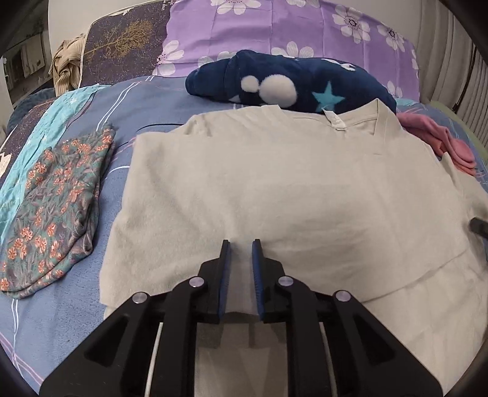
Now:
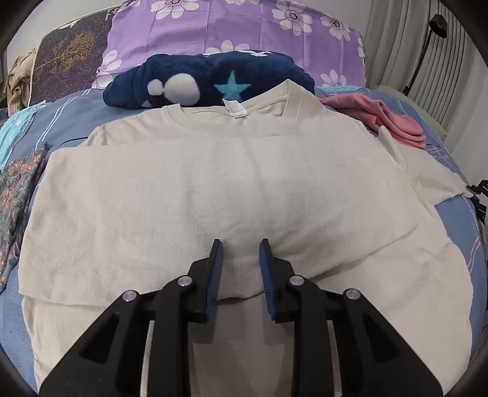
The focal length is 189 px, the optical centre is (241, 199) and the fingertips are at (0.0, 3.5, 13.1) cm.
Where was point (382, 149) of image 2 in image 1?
[448, 176]
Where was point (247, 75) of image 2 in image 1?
[342, 88]
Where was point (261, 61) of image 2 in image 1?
[353, 76]
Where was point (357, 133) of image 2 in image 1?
[429, 159]
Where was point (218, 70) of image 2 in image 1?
[316, 78]
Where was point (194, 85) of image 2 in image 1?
[293, 89]
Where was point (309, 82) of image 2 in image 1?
[392, 103]
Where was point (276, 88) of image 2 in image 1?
[368, 106]
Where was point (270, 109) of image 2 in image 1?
[364, 126]
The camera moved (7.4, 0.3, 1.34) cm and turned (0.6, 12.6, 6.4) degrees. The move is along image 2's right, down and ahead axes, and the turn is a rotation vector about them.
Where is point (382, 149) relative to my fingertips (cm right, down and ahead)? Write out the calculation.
Match in image 1: (448, 176)
Lens distortion: too large to triangulate
Estimated depth ≈ 21.9 cm
Right of the camera ≈ 21.3 cm
Down from the camera ≈ -7.5 cm
From the fingertips = (right, down, depth) − fingertips = (21.3, -7.5, 21.9) − (0.0, 3.5, 13.1) = (21.3, -11.0, 8.8) cm
Between the fingers? no
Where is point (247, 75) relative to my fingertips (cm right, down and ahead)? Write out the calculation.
Match in image 1: (342, 88)
Lens distortion: too large to triangulate
Estimated depth ≈ 23.6 cm
Right of the camera ≈ 0.8 cm
Down from the camera ≈ -18.2 cm
From the fingertips = (right, down, depth) − fingertips = (0.8, -18.2, 23.6) − (0.0, 3.5, 13.1) = (0.8, -21.7, 10.5) cm
Between the fingers? no
